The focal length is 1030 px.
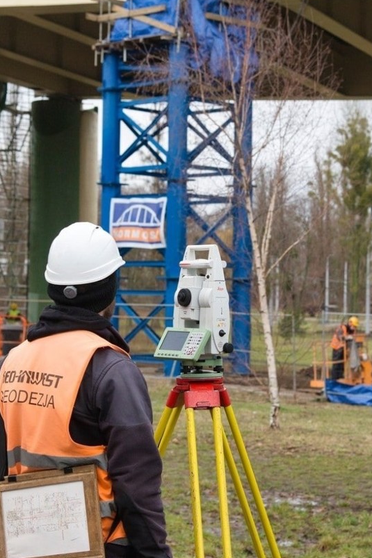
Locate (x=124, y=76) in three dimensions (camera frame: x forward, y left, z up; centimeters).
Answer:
(2371, 144, 470)

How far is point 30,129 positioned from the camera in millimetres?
40167

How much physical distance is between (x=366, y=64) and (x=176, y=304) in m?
27.1

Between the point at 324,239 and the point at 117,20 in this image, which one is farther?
the point at 324,239

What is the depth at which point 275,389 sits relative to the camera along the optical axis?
1486 cm

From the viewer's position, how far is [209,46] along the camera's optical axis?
19852mm

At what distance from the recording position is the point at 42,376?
3325 millimetres

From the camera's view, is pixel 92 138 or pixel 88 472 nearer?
pixel 88 472

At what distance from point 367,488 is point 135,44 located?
573 inches

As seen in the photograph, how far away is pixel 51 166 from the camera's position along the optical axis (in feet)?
126

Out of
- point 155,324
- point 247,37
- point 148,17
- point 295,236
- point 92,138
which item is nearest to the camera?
point 247,37

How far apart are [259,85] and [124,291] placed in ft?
22.8

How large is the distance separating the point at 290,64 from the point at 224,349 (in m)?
14.8

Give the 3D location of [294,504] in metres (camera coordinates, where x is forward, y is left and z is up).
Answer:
(9.48, -0.99, -2.05)

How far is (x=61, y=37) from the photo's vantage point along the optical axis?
32.8 meters

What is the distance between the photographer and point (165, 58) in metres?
22.2

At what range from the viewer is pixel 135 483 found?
3199mm

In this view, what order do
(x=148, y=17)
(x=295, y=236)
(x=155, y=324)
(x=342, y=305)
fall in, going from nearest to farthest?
1. (x=148, y=17)
2. (x=155, y=324)
3. (x=295, y=236)
4. (x=342, y=305)

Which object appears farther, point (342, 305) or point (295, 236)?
point (342, 305)

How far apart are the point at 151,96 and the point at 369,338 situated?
14818 mm

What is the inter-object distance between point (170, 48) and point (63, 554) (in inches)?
769

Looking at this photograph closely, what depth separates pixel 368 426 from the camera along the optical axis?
51.9 feet

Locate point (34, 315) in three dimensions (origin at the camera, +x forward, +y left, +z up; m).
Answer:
(36.17, 5.29, -1.28)
